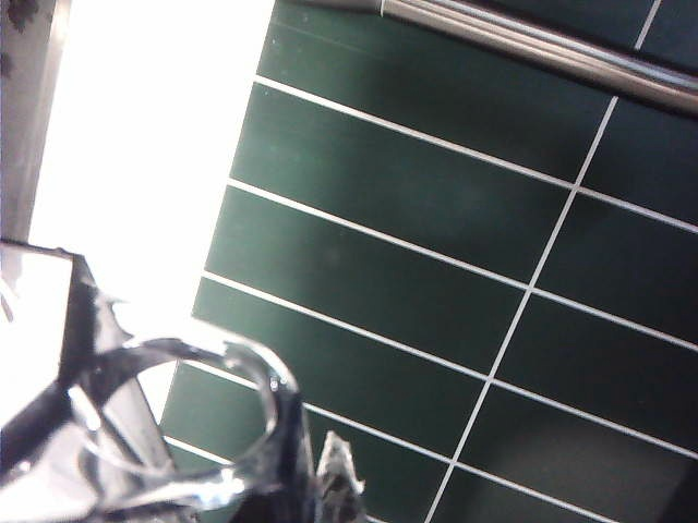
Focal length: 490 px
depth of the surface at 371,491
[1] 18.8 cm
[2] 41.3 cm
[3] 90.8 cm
[2] 41.3 cm

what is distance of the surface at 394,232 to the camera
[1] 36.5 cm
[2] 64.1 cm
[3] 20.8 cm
[1] 36.5 cm

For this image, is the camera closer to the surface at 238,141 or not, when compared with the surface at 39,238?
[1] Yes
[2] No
[2] No

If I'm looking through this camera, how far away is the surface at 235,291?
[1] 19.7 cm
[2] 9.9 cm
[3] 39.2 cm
[3] 39.2 cm

